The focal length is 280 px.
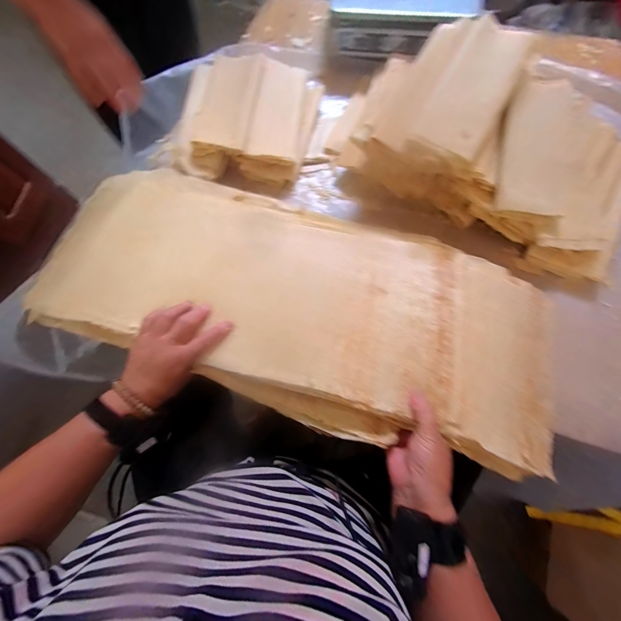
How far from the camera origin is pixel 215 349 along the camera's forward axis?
1.336 ft

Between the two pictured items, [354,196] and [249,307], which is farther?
[354,196]

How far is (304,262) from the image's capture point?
0.45 m

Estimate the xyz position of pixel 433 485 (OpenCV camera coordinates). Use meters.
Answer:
(0.141, 0.201, 0.321)

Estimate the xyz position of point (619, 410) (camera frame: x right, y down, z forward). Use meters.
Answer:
(0.446, 0.144, 0.405)

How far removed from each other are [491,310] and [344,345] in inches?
9.37

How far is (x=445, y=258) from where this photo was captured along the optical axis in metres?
0.45

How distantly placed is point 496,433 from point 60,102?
1905 millimetres

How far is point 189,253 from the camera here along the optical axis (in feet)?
1.50

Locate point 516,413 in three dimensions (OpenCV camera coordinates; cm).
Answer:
(28.5, 14.3, 38.9)

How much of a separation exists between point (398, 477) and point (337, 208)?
1.512 ft

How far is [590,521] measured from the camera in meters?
0.55

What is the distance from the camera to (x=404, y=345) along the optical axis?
39.5 cm

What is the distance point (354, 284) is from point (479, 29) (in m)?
0.47

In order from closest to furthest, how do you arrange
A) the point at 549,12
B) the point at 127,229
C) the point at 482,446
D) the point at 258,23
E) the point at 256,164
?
the point at 482,446, the point at 127,229, the point at 256,164, the point at 258,23, the point at 549,12

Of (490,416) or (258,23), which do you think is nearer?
(490,416)

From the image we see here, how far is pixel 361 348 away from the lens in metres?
0.40

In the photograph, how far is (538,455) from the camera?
1.261 feet

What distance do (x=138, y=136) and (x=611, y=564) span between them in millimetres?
1265

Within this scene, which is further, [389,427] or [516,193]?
[516,193]

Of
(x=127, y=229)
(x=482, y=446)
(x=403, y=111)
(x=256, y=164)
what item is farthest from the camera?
(x=256, y=164)

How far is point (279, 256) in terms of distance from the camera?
44.9cm

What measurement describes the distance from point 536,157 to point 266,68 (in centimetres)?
55.3
